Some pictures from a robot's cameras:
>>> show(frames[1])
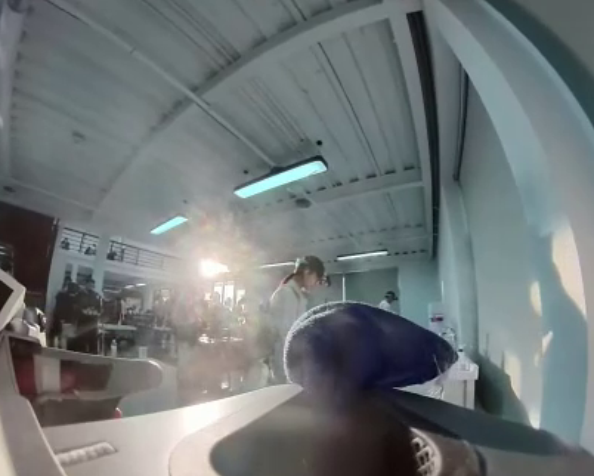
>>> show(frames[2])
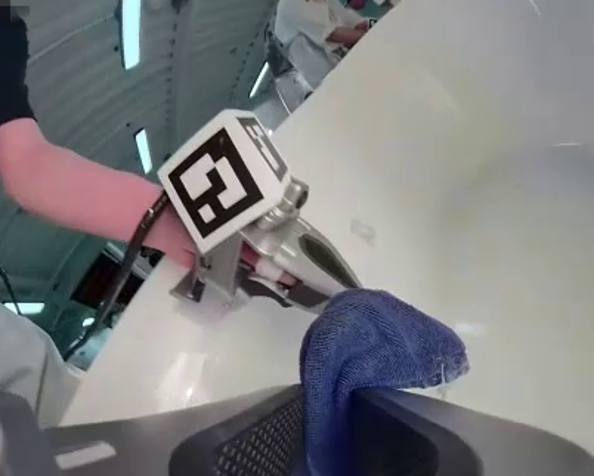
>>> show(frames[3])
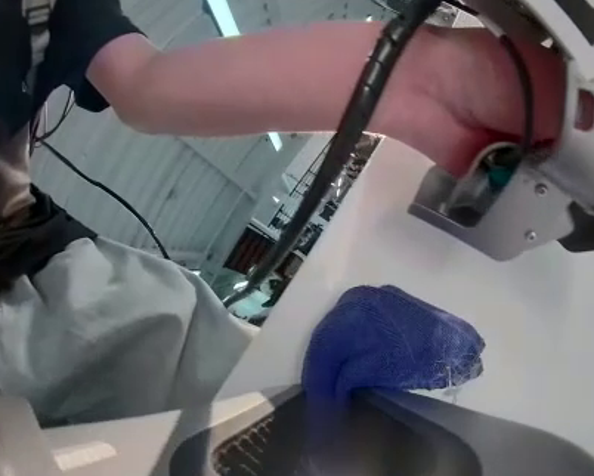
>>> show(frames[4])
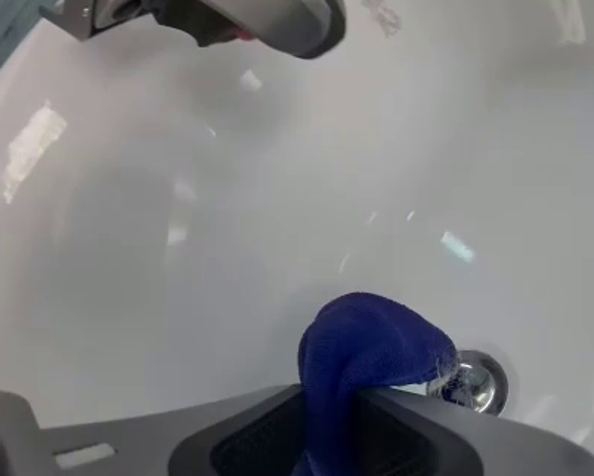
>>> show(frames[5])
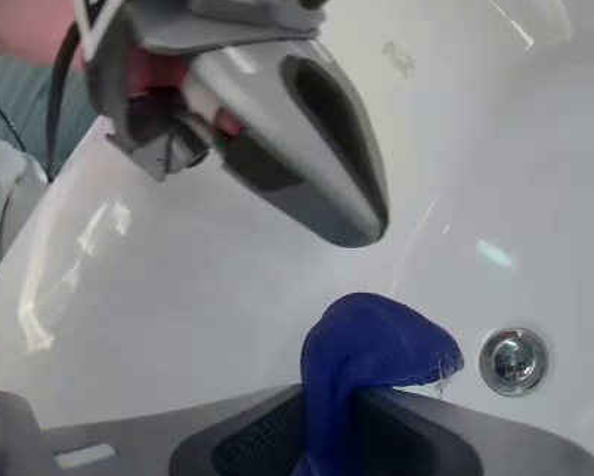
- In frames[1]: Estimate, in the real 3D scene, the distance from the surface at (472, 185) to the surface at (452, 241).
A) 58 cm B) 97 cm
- A
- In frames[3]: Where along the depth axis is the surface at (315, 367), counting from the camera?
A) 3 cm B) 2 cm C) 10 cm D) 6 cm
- C
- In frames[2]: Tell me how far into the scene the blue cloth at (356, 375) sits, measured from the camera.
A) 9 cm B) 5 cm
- A
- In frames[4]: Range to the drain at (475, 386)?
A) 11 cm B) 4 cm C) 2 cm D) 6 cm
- A
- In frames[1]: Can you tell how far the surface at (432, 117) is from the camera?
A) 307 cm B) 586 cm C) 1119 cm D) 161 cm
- D
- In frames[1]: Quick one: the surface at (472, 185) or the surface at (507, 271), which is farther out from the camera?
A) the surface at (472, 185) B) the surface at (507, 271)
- A
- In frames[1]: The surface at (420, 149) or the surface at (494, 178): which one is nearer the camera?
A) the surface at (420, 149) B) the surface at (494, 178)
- B
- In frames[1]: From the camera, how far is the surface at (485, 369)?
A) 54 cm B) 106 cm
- B
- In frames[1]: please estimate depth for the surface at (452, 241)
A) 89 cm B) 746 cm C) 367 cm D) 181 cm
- D
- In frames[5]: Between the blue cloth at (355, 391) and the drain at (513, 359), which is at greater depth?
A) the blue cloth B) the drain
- B
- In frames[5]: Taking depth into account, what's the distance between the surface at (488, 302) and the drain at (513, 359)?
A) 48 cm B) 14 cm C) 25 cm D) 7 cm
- D
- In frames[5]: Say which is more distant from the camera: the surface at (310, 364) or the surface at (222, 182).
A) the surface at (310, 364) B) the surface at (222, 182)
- B
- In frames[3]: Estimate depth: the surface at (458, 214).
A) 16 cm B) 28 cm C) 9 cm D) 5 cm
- C
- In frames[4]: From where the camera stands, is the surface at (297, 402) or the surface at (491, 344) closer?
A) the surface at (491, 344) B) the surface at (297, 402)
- B
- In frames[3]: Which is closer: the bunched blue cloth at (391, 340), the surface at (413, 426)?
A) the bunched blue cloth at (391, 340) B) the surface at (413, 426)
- B
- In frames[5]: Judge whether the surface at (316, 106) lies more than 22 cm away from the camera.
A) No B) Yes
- A
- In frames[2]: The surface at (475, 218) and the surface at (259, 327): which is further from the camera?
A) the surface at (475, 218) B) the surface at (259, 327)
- A
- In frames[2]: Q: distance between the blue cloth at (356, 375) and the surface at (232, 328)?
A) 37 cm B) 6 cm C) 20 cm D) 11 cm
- C
